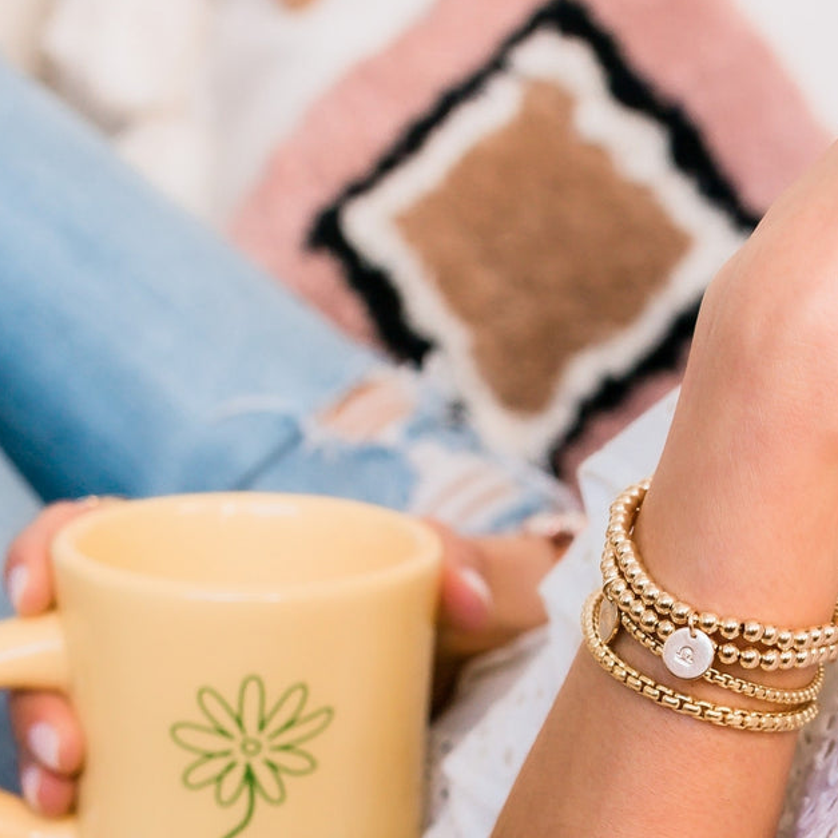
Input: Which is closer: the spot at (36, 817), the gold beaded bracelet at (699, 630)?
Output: the gold beaded bracelet at (699, 630)
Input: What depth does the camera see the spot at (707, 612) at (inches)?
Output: approximately 20.2 inches
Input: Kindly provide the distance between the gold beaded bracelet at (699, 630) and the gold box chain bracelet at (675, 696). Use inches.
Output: approximately 0.7 inches
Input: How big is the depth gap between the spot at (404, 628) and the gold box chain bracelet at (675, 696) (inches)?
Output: approximately 4.1 inches
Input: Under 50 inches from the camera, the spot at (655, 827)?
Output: yes
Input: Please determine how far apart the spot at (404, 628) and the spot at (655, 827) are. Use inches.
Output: approximately 5.1 inches
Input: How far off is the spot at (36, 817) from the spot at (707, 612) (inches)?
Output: approximately 9.7 inches
